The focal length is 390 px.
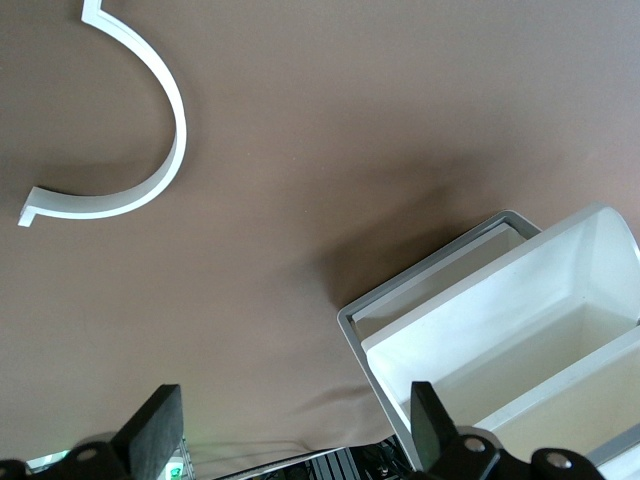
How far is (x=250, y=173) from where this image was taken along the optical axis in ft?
1.216

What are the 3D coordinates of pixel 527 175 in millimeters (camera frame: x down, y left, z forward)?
(-90, -266, 502)

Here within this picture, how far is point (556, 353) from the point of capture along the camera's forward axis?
1.373ft

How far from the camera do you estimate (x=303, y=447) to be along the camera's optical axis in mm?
762

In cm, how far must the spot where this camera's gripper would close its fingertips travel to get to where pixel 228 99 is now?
25.2

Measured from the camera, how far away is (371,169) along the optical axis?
415 mm

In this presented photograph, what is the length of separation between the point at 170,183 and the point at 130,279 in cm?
11.9

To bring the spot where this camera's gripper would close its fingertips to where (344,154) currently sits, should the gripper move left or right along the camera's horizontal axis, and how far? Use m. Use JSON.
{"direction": "right", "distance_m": 0.032}

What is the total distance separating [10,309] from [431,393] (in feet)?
1.363

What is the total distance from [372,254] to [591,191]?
35.5cm

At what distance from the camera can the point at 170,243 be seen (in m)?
0.388

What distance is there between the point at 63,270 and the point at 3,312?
7.5cm

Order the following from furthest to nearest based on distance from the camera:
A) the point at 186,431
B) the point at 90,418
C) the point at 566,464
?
the point at 186,431 > the point at 90,418 > the point at 566,464

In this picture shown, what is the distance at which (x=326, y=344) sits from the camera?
580 millimetres

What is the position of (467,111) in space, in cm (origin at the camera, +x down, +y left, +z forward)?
(-14.1, -15.3, 41.0)

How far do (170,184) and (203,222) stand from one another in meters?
0.052

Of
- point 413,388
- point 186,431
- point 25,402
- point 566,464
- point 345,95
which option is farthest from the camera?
point 186,431

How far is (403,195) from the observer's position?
452mm

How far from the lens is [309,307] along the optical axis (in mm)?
517

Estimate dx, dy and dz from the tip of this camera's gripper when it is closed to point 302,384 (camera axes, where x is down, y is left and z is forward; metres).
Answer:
(0.164, 0.023, 0.459)

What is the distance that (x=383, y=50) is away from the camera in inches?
13.46

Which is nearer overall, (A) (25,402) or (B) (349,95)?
(B) (349,95)

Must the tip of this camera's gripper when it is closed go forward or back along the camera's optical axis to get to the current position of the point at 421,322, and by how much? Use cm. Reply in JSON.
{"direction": "forward", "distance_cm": 19.9}

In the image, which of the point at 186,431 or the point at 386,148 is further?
the point at 186,431

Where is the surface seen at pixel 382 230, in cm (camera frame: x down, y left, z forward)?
(-1.7, -7.2, 47.4)

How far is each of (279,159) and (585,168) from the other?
436mm

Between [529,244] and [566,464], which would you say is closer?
[566,464]
